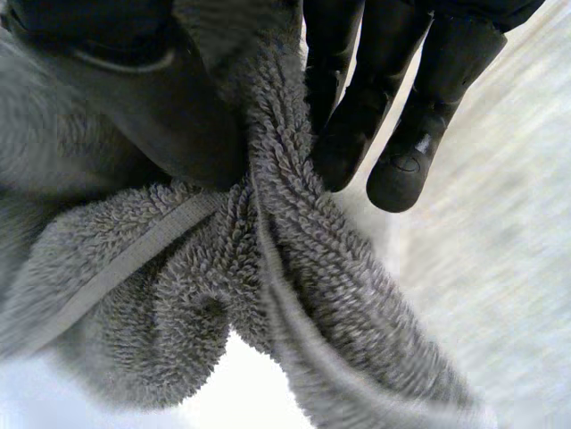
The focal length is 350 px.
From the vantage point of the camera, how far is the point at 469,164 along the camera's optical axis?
58.7 centimetres

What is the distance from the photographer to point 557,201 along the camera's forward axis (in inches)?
20.86

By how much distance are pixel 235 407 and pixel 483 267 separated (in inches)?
16.65

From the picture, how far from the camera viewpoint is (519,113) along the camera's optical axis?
1.856ft

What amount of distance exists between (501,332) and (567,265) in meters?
0.136

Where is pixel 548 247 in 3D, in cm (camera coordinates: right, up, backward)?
(40.0, -5.3, -52.3)

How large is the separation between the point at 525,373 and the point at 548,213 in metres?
0.239

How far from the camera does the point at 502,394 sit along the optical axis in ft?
1.674

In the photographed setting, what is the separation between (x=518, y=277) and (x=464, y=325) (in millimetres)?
110

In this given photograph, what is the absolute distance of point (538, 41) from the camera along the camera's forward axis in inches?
22.34

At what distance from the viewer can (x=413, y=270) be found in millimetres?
591

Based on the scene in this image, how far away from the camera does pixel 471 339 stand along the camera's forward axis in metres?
0.539

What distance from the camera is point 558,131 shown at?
543 millimetres

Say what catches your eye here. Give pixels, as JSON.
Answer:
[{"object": "towel", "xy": [294, 231]}]

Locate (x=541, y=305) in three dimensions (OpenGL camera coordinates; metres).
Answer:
(0.381, -0.138, -0.513)
